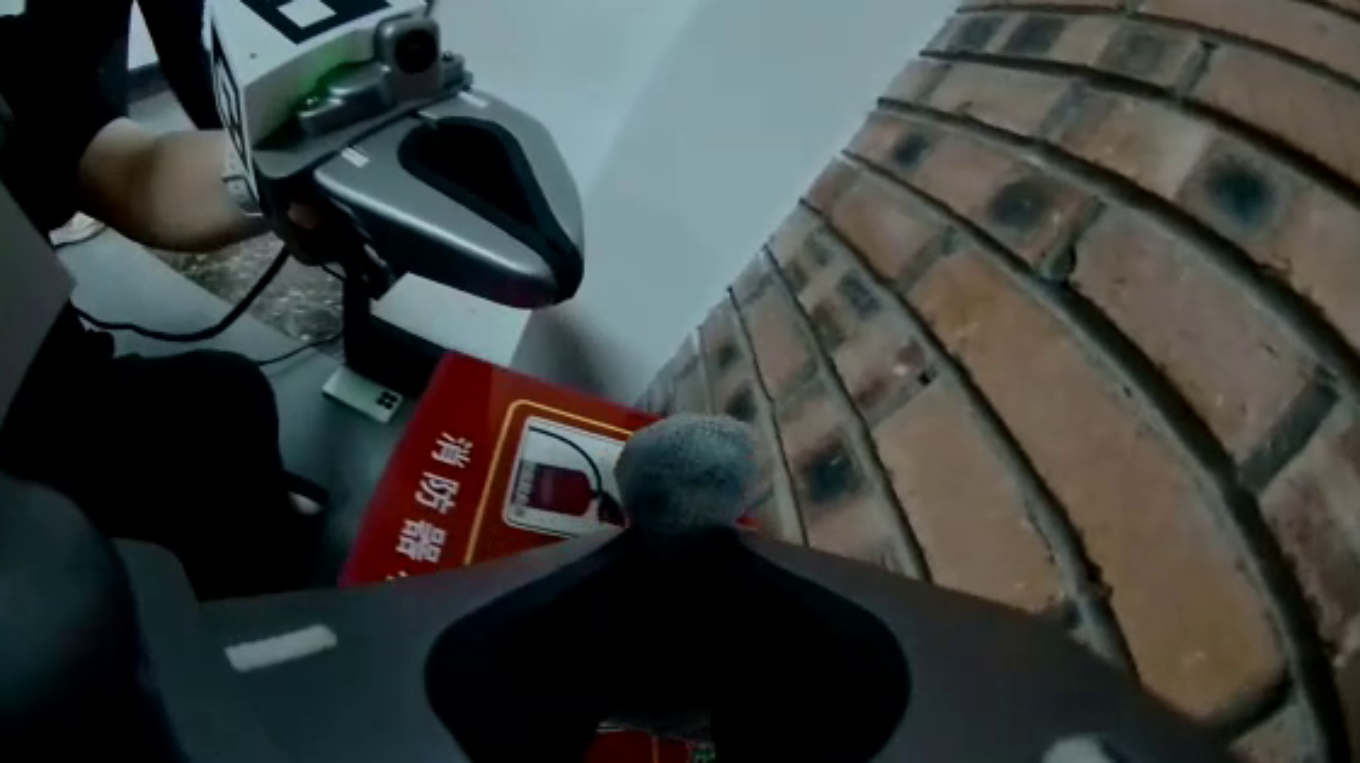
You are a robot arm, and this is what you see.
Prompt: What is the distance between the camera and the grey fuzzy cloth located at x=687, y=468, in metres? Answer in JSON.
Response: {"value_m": 0.100}

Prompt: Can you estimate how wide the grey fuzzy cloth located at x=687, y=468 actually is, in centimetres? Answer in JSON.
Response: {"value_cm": 4.4}

